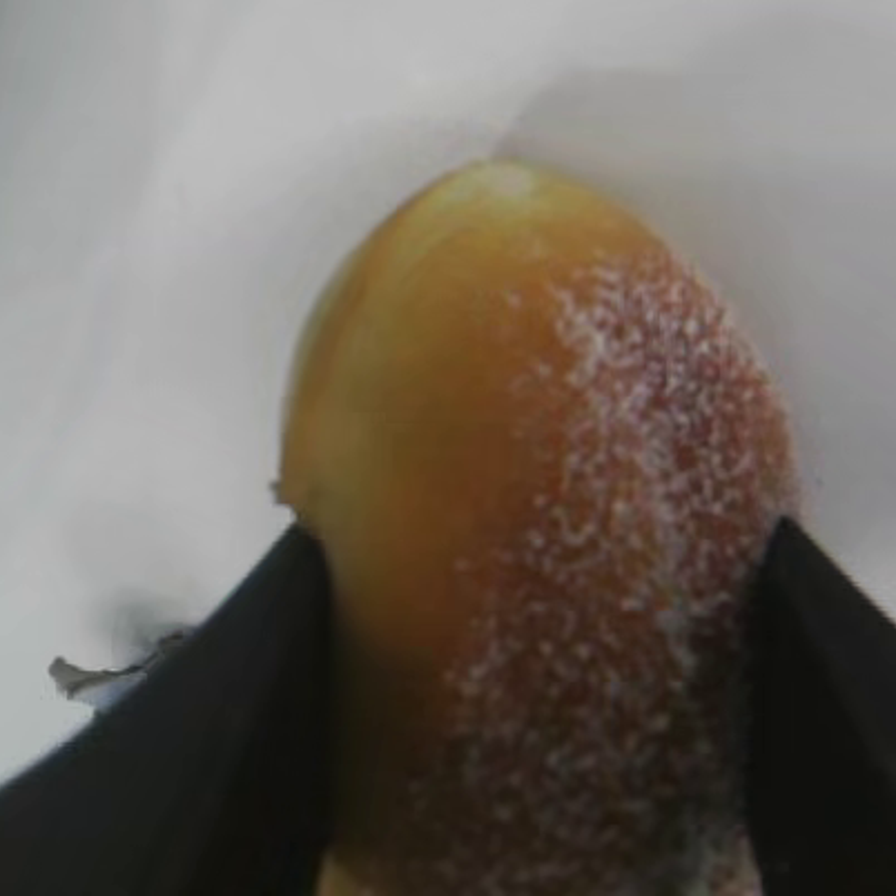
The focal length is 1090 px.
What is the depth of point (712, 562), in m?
0.096
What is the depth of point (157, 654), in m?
0.169
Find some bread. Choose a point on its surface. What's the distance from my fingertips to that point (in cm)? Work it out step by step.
Where the fingertips would meet: pixel (534, 549), depth ≈ 12.1 cm
Bread: pixel (536, 455), depth ≈ 9.1 cm
Forward = object depth - fingertip depth = 9.1 - 12.1 = -3.0 cm
Right of the fingertips ≈ 0.0 cm
Down from the fingertips ≈ -1.4 cm
Distance = sqrt(forward^2 + right^2 + down^2) = sqrt((-3.0)^2 + 0.0^2 + (-1.4)^2) = 3.3 cm
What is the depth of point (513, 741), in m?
0.088
